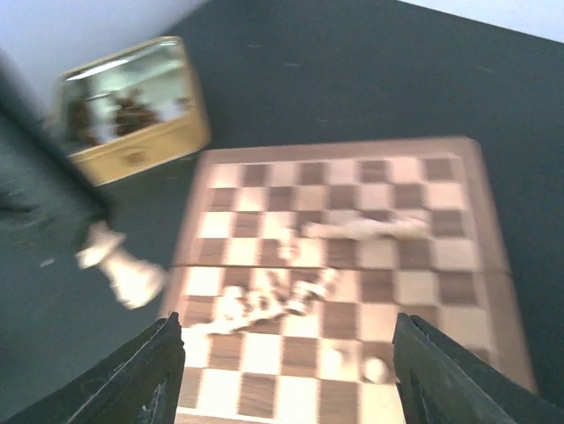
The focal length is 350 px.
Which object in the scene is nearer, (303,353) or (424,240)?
(303,353)

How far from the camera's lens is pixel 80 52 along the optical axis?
0.599 m

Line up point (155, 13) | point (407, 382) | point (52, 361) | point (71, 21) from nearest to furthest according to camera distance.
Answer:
1. point (407, 382)
2. point (52, 361)
3. point (71, 21)
4. point (155, 13)

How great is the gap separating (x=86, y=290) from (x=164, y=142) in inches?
7.36

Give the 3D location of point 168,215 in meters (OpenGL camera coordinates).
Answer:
(-0.130, -0.004, -0.397)

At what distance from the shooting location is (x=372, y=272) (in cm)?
29.5

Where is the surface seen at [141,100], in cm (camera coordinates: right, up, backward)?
(-21.1, 16.7, -51.7)

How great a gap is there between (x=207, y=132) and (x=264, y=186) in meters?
0.146

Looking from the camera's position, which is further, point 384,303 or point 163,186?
point 163,186

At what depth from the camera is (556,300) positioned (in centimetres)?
27.9

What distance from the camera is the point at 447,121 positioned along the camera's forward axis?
1.289ft

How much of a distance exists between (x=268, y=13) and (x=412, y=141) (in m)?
0.377

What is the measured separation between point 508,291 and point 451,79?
0.905 feet

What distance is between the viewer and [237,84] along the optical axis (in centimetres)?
49.7

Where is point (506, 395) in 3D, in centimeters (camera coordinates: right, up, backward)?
(3.6, -2.9, -5.5)

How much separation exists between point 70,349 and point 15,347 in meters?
0.065

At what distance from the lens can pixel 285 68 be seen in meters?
0.497

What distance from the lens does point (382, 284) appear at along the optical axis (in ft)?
0.945

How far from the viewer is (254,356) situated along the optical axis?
27.7 centimetres

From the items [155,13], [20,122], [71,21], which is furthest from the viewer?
[155,13]

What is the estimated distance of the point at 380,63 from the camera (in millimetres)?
465

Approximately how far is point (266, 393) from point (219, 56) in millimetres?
481
